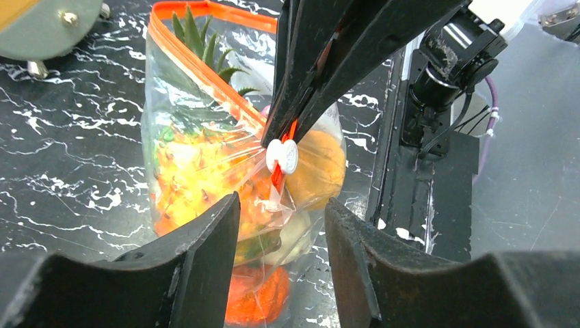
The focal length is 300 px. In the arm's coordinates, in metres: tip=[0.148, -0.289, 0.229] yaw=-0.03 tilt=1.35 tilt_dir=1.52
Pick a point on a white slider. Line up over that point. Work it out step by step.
White slider: pixel (280, 152)
Spot straight below the gripper: (280, 204)
Gap right in the image: about -0.001 m
Gap up in the image: about 0.012 m
Image right, in the arm's axes = (cos(yaw), sin(yaw)) = (cos(-0.03), sin(-0.03)) = (1.000, -0.030)
Image up, in the arm's axes = (-sin(yaw), cos(yaw)) = (0.030, 1.000)
Move = gap right * image right + gap up * image up = -0.001 * (1.000, -0.030) + 0.012 * (0.030, 1.000) = (-0.001, 0.012) m
New position = tip + move = (0.148, -0.289) + (-0.001, 0.012) = (0.147, -0.277) m
Length of the move = sqrt((-0.001)^2 + 0.012^2) = 0.012 m
Lined up before the move (within 0.02 m)? 0.012 < 0.02, so yes
